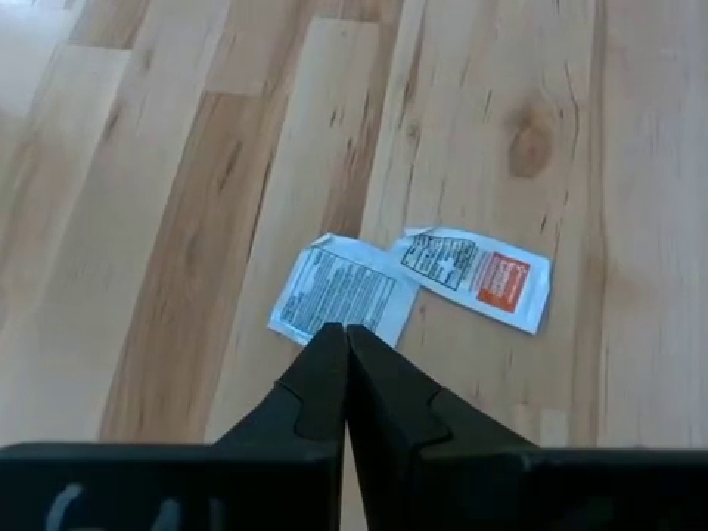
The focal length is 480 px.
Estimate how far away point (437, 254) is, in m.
0.195
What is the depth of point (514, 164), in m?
0.203
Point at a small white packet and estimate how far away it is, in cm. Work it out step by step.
Position in the image: (475, 270)
Opposite edges: (400, 240), (545, 299)
Size in the image = √((545 - 400)² + (299 - 240)²) = 157 px
True size ≈ 6.1 cm
Depth = focal length × true size / size in the image = 480 × 6.1 / 157 = 18.6 cm
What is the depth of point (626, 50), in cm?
21.3
